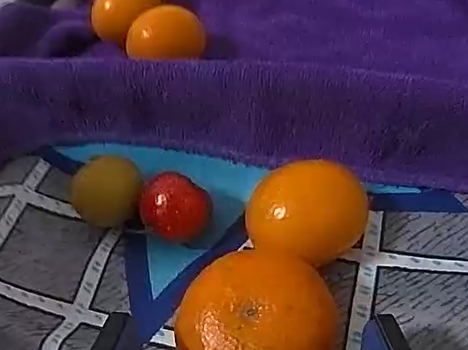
Of the red fruit located at (173, 204) and the larger orange located at (256, 321), the more compact one in real life is the red fruit.
With respect to the larger orange located at (256, 321), the purple towel located at (372, 36) is positioned to the right in the frame.
In image terms, the vertical direction the red fruit located at (173, 204) must move to reach the larger orange located at (256, 321) is down.
Vertical direction in the photo, the red fruit located at (173, 204) to the purple towel located at (372, 36): up.
The purple towel located at (372, 36) lies, in relation to the red fruit located at (173, 204), on the right side of it in the image.
With the larger orange located at (256, 321) as reference, camera depth of the purple towel located at (372, 36): farther.
